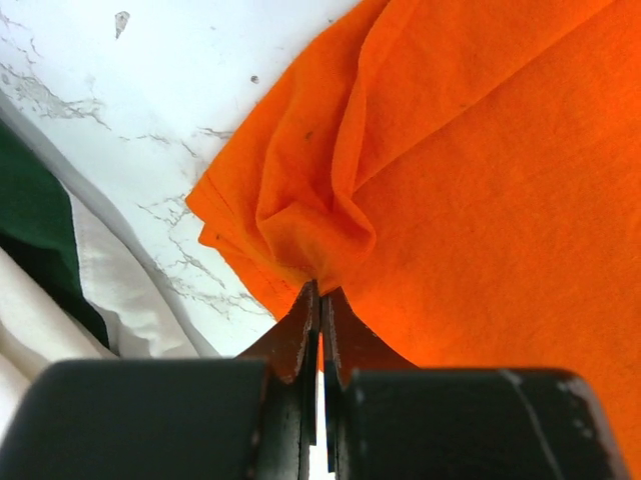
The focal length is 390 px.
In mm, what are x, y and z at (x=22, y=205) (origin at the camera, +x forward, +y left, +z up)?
(178, 139, 17)

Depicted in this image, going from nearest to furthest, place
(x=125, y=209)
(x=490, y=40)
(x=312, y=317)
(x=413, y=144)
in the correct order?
1. (x=312, y=317)
2. (x=490, y=40)
3. (x=413, y=144)
4. (x=125, y=209)

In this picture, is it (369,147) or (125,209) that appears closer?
(369,147)

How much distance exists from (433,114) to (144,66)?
4.77 inches

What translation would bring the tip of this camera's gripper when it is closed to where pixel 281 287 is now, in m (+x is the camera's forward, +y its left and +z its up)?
(0.045, 0.020, -0.004)

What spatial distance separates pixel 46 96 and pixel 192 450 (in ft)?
0.713

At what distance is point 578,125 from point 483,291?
2.93 inches

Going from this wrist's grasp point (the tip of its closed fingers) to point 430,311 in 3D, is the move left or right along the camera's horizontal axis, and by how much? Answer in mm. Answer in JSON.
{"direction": "right", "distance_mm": 49}

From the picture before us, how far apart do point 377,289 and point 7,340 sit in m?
0.168

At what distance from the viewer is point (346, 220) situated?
163 millimetres

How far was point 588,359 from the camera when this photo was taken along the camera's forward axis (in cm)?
17.0

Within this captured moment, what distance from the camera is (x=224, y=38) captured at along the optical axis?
15.0cm

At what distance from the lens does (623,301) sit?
15.6 centimetres

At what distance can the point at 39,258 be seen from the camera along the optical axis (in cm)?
18.2

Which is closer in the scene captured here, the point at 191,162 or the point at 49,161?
the point at 191,162

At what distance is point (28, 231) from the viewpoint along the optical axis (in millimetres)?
176

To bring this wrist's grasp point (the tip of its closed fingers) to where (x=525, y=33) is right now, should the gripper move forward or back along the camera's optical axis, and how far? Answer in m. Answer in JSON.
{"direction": "back", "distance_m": 0.024}

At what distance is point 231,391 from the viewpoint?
0.106 ft

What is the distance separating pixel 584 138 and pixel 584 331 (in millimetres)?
83

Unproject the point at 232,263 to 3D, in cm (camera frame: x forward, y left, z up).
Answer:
(19.2, 4.6, -1.1)

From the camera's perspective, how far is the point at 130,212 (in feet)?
0.660

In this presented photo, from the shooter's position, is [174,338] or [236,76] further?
[174,338]

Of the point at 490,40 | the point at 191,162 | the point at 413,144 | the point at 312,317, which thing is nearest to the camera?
the point at 312,317

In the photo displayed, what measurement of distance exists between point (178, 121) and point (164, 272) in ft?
0.274

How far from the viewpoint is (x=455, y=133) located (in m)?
0.146

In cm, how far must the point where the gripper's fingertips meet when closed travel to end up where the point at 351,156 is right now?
5.3

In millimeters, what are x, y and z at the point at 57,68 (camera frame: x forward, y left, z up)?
(178, 123, 79)
